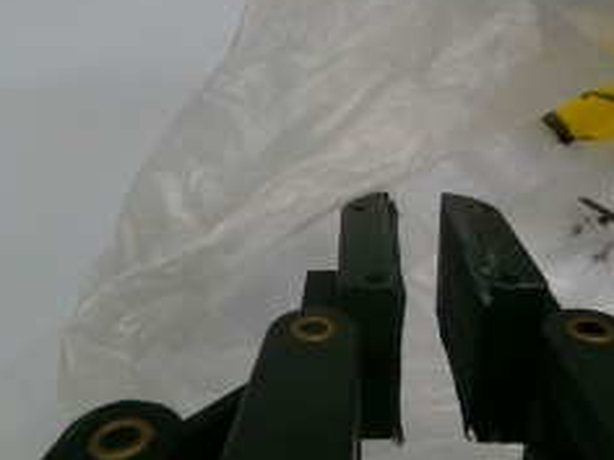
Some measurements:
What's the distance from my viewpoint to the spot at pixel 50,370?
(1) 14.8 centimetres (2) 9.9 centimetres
1

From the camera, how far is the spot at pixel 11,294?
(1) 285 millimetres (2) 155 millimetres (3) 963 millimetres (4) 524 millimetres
2

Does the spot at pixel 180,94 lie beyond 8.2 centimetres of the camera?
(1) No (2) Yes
2

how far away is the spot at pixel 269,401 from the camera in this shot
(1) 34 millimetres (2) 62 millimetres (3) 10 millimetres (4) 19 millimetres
2

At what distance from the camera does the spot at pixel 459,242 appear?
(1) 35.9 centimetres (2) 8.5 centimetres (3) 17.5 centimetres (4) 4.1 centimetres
2

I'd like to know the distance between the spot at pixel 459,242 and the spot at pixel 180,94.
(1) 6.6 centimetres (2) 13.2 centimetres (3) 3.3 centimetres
2

